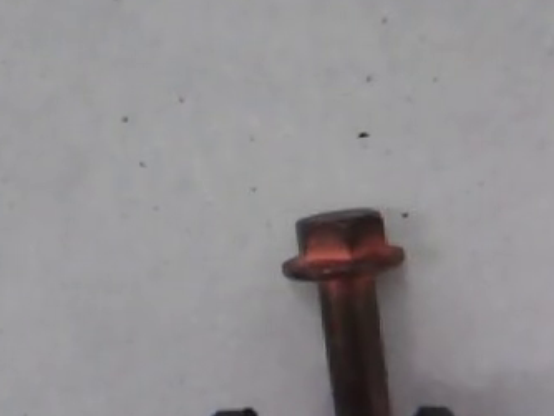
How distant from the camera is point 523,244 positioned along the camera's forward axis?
0.445 ft

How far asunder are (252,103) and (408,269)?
3.9cm

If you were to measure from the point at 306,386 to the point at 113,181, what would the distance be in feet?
0.165

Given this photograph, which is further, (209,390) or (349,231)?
(209,390)

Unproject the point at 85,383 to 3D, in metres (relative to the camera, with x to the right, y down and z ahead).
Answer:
(-0.035, 0.032, 0.151)

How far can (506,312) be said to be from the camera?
0.449 ft

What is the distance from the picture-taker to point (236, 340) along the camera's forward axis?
0.477 ft

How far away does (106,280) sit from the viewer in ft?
0.489

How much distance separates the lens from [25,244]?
0.151 meters

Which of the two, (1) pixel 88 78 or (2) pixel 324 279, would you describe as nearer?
(2) pixel 324 279

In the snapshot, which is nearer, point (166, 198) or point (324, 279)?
point (324, 279)

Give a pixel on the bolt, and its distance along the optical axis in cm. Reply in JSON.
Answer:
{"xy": [350, 345], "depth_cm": 12.5}

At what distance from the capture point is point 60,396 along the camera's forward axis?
0.498 ft

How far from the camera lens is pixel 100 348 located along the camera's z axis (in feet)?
0.492

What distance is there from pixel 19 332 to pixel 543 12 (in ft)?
0.355

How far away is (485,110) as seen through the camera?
0.135 m

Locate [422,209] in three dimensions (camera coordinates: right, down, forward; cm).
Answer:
(2.5, 0.0, 13.8)
